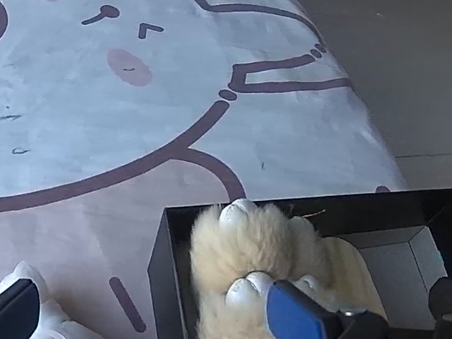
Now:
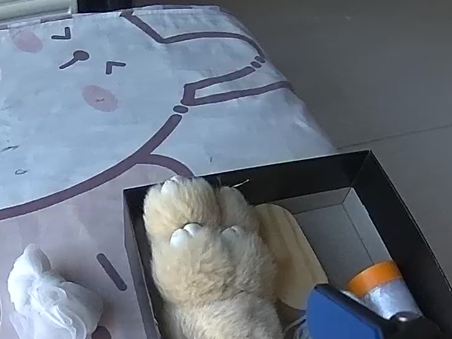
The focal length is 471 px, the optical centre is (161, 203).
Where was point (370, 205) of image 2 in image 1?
[444, 249]
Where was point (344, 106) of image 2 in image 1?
[389, 113]
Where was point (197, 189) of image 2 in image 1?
[273, 226]
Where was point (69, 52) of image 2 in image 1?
[95, 6]
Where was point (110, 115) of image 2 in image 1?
[141, 90]
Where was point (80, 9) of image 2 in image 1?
out of view
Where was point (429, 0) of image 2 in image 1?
out of view
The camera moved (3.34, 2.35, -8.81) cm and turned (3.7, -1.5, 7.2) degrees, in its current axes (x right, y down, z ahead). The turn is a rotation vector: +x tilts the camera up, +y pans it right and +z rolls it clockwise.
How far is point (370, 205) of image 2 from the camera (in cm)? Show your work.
In image 1: (444, 249)
Lens distortion: too large to triangulate
Depth by eye ≈ 35.7 cm
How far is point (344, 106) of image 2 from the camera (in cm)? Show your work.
In image 1: (389, 113)
Lens distortion: too large to triangulate
Depth by eye ≈ 67.4 cm
